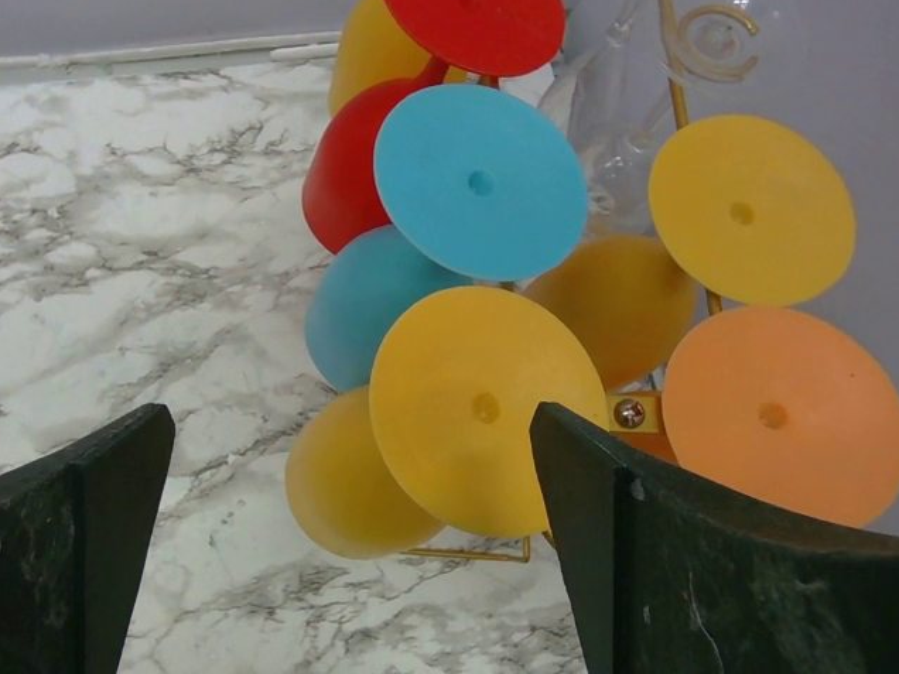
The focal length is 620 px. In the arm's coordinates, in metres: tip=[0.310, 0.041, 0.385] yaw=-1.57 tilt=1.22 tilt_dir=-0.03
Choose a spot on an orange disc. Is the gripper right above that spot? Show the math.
Orange disc: at (785, 423)
Going straight down, the gripper lands at: (344, 478)
Error right in the image ≈ 0.140 m
Error up in the image ≈ 0.007 m
Image right, in the arm's axes = (cos(yaw), sin(yaw)) = (cos(-1.57), sin(-1.57)) = (0.001, -1.000)
Image up, in the arm's axes = (-sin(yaw), cos(yaw)) = (1.000, 0.001)
Move = error right × image right + error up × image up = 0.140 × (0.001, -1.000) + 0.007 × (1.000, 0.001) = (0.007, -0.140) m
Goal = tip + move = (0.310, 0.041) + (0.007, -0.140) = (0.317, -0.099) m
Length of the move = √(0.007² + (-0.140)²) = 0.140 m
Lined up (within 0.02 m)? 0.140 ≥ 0.02, so no
